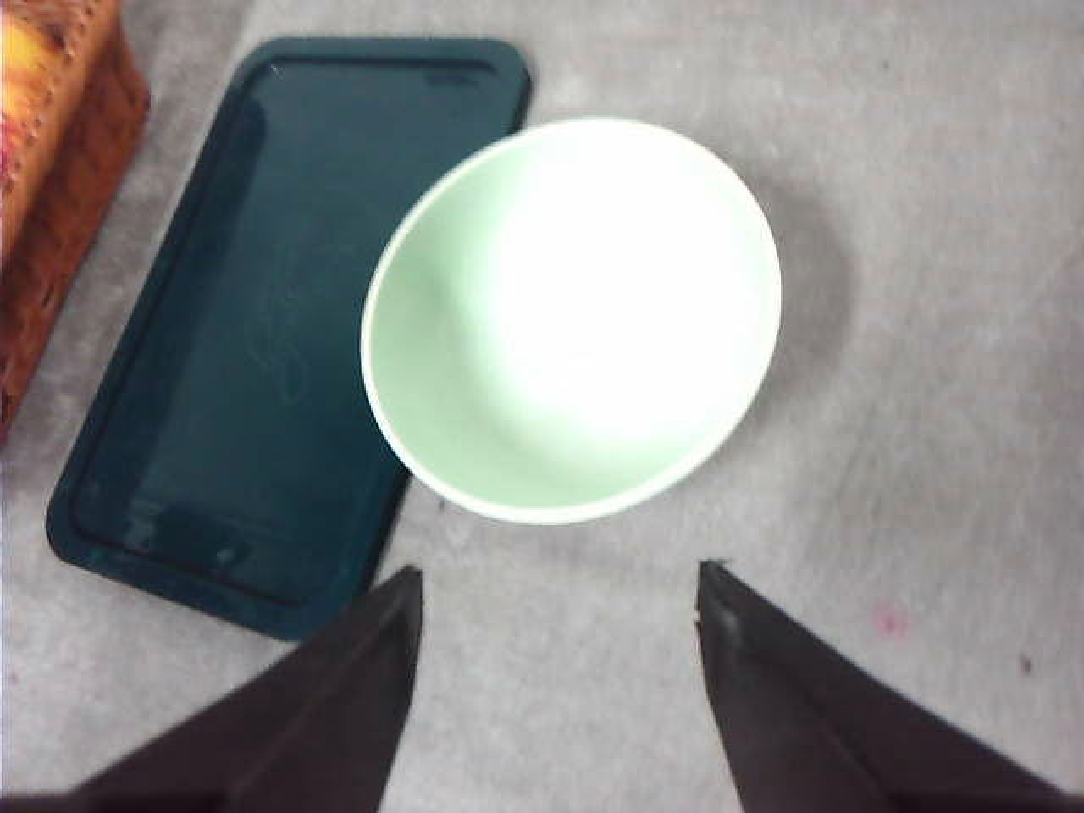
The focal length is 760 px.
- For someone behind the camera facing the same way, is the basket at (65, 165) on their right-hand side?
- No.
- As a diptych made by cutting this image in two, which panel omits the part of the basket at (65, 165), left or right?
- Right.
